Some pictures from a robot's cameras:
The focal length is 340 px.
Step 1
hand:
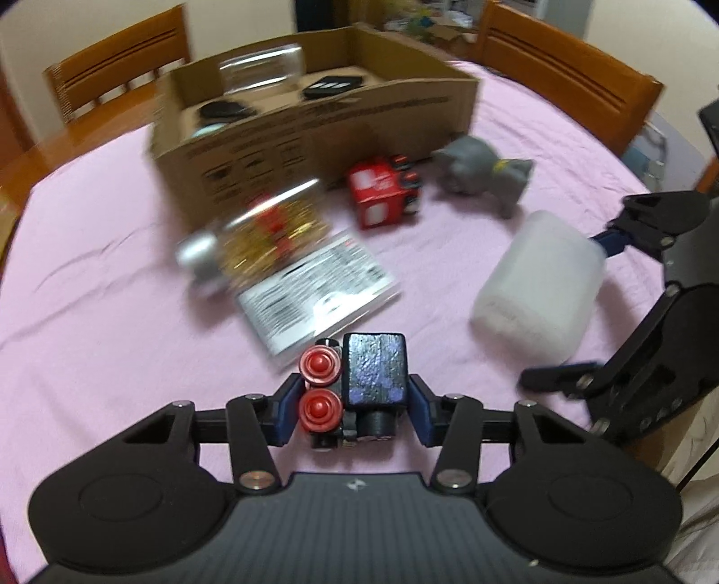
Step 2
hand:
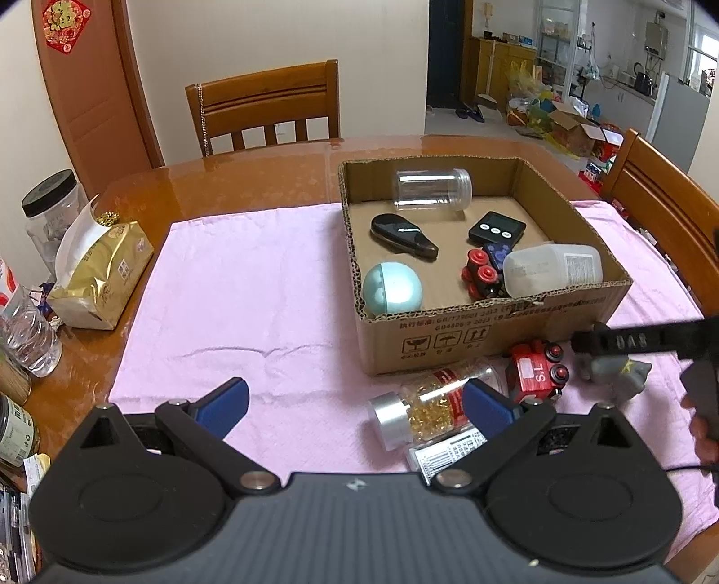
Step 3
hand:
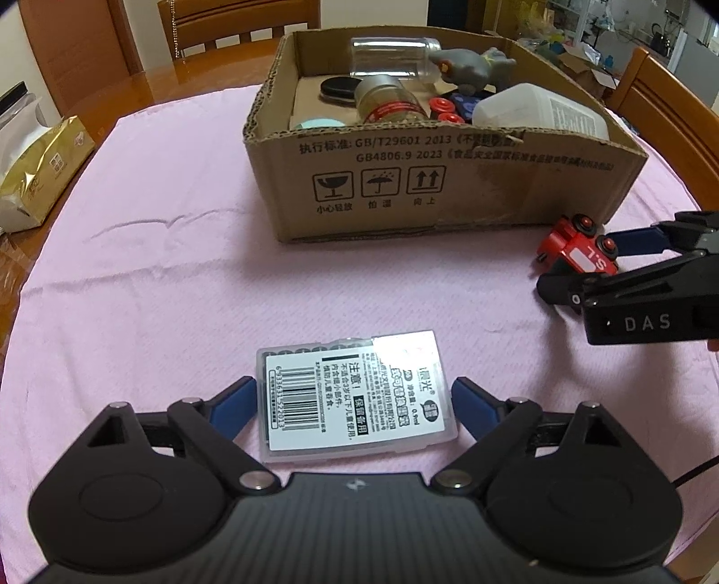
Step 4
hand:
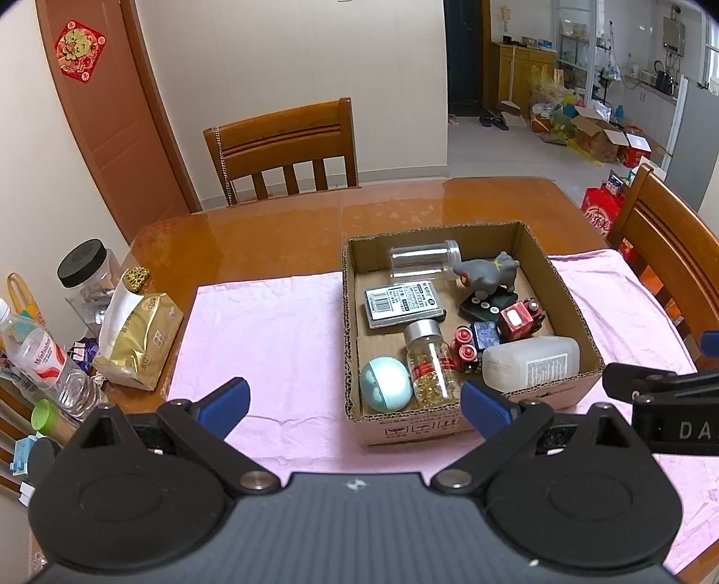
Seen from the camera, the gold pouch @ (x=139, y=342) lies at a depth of 0.37 m.
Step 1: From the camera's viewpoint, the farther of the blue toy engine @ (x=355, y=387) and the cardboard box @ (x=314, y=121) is the cardboard box.
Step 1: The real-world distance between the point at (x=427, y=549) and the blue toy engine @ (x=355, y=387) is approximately 0.09 m.
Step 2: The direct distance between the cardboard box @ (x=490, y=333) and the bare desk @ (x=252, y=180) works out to 0.43 m.
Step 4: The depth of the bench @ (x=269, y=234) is 0.57 m.
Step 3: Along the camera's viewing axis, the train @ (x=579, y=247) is 0.16 m out.
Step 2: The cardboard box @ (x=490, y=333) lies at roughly 0.24 m from the camera.
